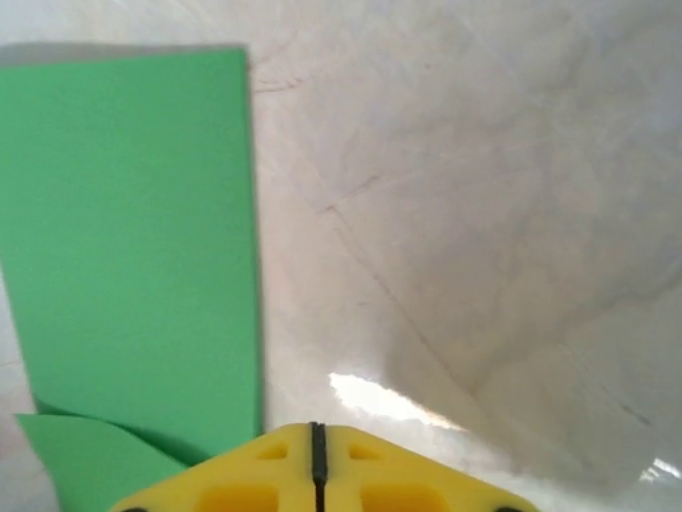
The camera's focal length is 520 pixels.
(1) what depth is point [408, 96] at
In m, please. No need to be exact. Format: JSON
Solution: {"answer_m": 0.09}
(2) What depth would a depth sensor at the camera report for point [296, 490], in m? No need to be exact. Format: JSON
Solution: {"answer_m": 0.07}
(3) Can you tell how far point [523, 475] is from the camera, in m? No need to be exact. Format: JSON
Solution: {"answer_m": 0.09}
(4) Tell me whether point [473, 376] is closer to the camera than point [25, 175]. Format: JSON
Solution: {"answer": true}
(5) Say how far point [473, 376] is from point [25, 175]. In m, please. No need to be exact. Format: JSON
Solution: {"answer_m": 0.13}
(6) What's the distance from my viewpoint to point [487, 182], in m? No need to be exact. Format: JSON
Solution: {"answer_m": 0.08}
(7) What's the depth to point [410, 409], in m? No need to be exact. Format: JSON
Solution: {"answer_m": 0.10}
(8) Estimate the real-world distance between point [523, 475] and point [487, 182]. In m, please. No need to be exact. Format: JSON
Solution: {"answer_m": 0.05}
